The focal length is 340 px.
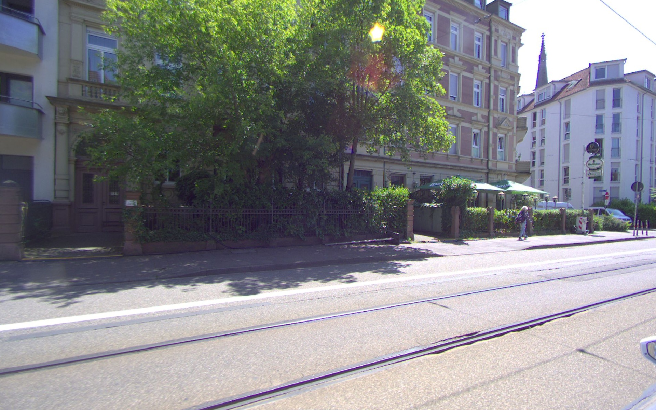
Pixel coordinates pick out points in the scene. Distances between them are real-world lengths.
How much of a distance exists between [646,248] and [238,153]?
16.1m

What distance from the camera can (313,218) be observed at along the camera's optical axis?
11957 millimetres

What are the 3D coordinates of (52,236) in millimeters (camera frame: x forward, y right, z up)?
(12563, -10374, -1030)

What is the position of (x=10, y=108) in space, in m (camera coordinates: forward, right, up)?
(11.39, -10.82, 3.23)

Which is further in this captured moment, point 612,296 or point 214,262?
point 214,262

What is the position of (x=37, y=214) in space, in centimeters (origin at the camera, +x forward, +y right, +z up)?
(1115, -972, -23)

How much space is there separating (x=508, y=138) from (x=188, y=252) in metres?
26.5

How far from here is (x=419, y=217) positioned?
17366mm

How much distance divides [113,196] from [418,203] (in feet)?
46.1

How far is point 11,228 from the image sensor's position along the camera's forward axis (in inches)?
308

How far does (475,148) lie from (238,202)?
69.5ft

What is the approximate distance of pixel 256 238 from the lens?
35.8ft

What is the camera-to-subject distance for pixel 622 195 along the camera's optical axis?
3841 centimetres

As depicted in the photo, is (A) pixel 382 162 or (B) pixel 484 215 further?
(A) pixel 382 162

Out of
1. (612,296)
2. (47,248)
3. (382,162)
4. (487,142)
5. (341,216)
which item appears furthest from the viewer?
(487,142)

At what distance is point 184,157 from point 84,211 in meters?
6.82

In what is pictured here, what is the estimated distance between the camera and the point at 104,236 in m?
13.0

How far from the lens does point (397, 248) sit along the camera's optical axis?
1182cm

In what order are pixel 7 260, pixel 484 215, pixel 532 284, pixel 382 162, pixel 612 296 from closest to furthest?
pixel 612 296
pixel 532 284
pixel 7 260
pixel 484 215
pixel 382 162

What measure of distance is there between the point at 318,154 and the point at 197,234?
4.55 metres

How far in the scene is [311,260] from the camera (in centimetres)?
899

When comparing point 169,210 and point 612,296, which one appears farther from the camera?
point 169,210

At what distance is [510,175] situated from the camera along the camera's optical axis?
27.6 m
